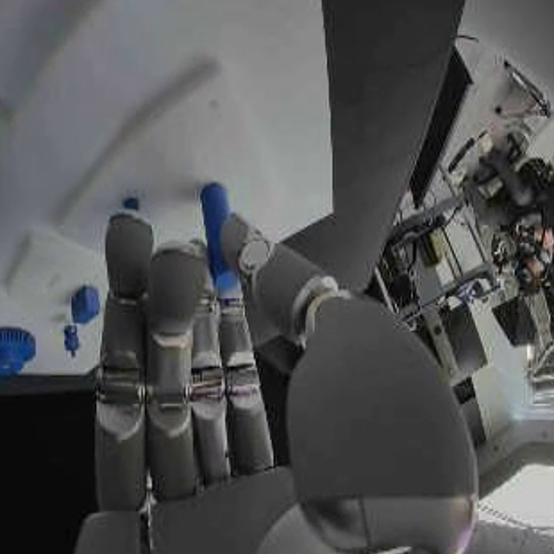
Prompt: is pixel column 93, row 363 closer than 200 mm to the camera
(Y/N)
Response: N.

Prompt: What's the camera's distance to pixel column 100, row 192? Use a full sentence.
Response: The picture puts pixel column 100, row 192 at a depth of 106 mm.

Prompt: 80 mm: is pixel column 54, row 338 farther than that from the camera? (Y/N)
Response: Y.

